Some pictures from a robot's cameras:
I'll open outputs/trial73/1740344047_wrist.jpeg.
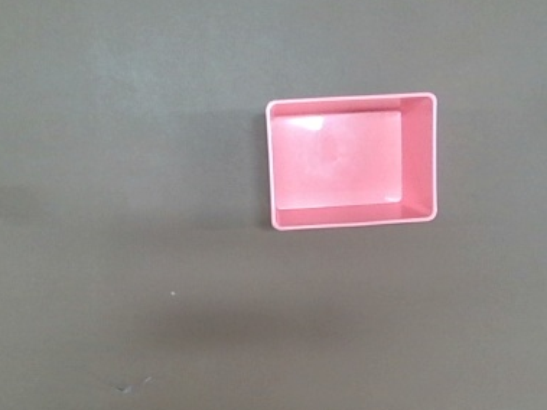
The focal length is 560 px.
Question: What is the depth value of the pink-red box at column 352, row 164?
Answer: about 555 mm

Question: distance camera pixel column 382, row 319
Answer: about 573 mm

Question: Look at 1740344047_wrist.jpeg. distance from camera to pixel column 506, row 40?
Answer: about 558 mm

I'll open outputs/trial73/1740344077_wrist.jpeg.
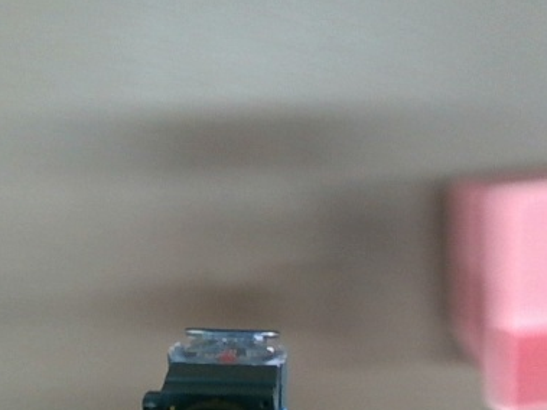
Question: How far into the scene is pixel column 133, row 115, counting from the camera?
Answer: about 294 mm

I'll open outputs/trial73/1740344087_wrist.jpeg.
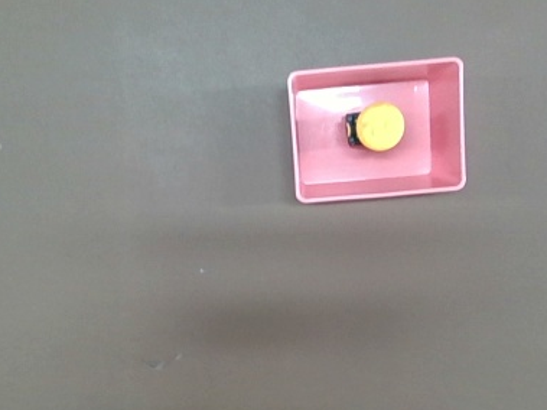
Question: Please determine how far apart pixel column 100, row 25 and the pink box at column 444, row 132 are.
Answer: about 334 mm

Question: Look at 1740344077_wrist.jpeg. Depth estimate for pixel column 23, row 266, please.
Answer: about 304 mm

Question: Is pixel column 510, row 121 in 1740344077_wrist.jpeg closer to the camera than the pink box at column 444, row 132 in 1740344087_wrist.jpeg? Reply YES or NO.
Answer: YES

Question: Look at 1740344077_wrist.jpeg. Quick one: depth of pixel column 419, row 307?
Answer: about 323 mm

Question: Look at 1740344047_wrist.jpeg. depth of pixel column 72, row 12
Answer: about 516 mm

